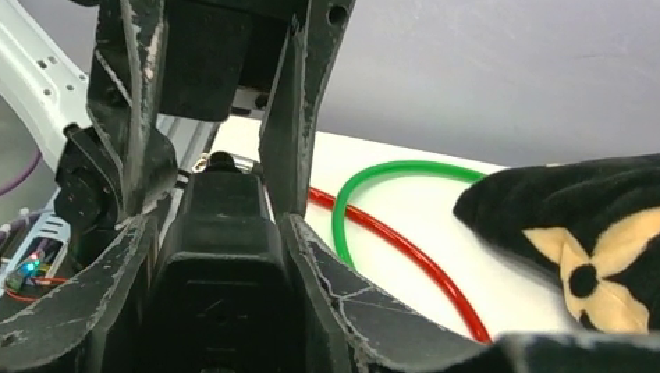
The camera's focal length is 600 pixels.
From where the picture was taken, the point at x=411, y=9 is about 69.7cm away.
In this image, the depth of the point at x=479, y=324 is roughly 55.6cm.
Along the camera's viewing axis, the point at x=237, y=247 is 9.9cm out.
The distance from the camera to the point at x=600, y=196 is 56.6cm.
distance from the point at x=237, y=247 to the point at x=479, y=324 is roughly 49.0cm
